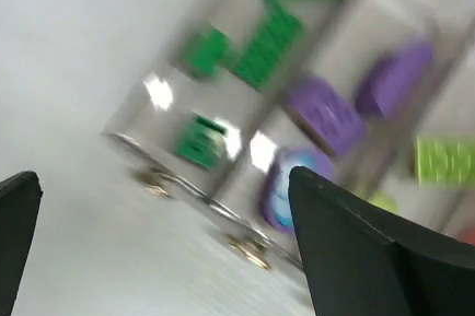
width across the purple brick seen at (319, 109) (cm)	4
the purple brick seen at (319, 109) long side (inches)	2
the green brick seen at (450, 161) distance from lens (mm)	307
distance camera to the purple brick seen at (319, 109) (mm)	298
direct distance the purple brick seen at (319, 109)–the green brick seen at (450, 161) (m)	0.10
